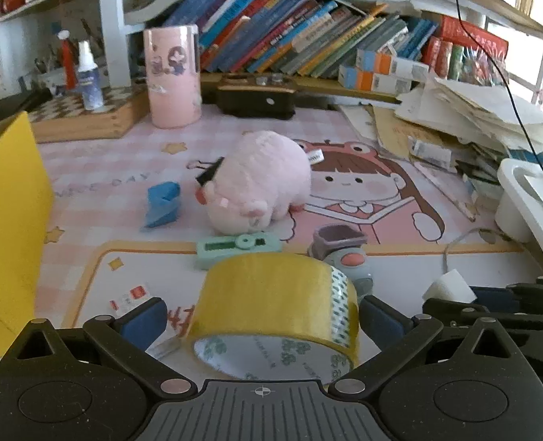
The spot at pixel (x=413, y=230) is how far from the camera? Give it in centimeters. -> Approx. 28.4 cm.
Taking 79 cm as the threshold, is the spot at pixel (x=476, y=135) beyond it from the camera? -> No.
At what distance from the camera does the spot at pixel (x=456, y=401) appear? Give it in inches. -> Approx. 1.8 in.
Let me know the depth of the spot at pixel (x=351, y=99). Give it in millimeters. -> Approx. 545 mm.
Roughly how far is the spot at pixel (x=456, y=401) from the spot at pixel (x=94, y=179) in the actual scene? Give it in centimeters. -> Approx. 39.6 cm.
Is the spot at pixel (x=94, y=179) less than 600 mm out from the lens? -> Yes.
